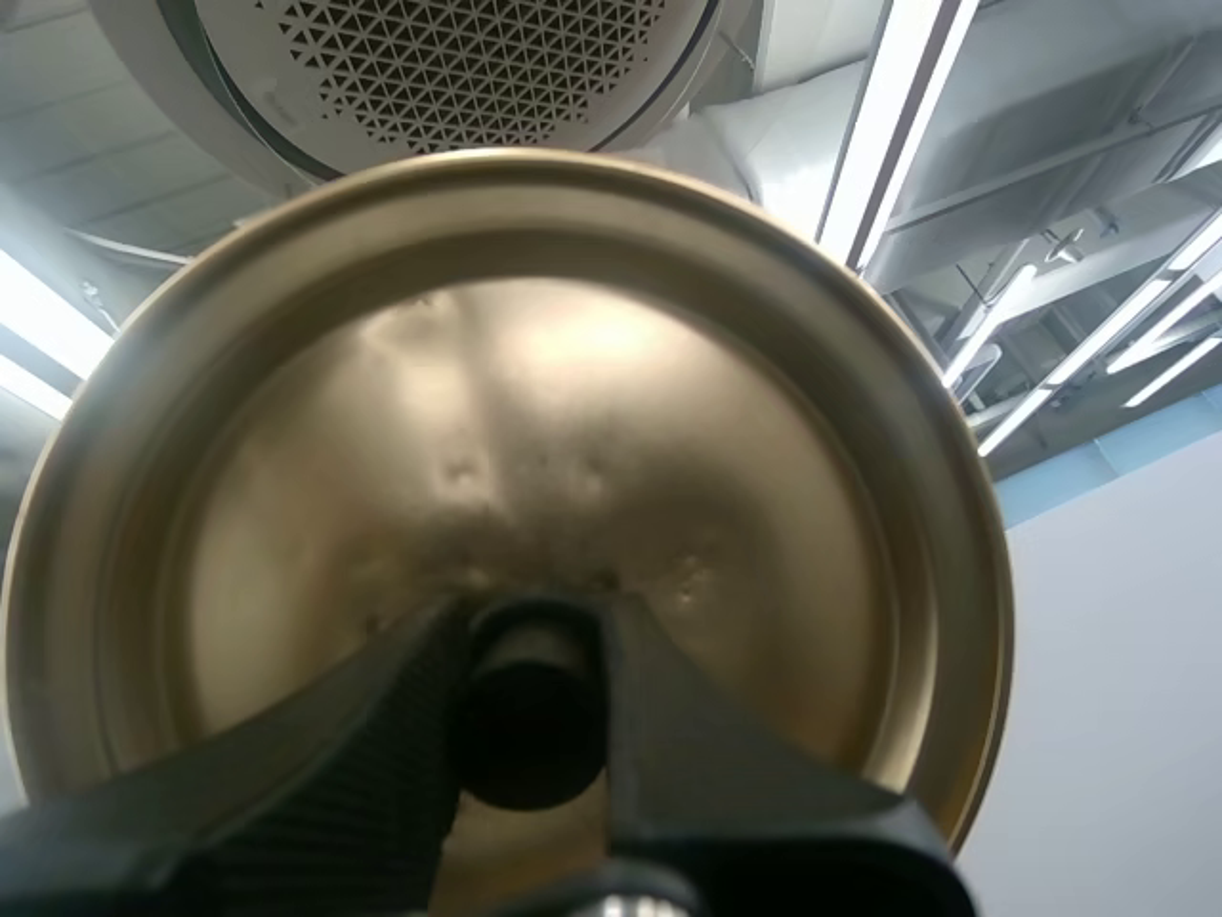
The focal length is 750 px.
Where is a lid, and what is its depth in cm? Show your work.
Location: (472, 371)
Edges: (42, 463), (994, 507)
Size in pixels = sqrt((994 - 42)**2 + (507 - 463)**2) = 953 px
Physical size ~ 16.8 cm
Depth = focal length * physical size / size in pixels = 750 * 16.8 / 953 = 13.2 cm
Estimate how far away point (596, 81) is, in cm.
110.3
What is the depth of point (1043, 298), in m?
3.149
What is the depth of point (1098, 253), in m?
2.884
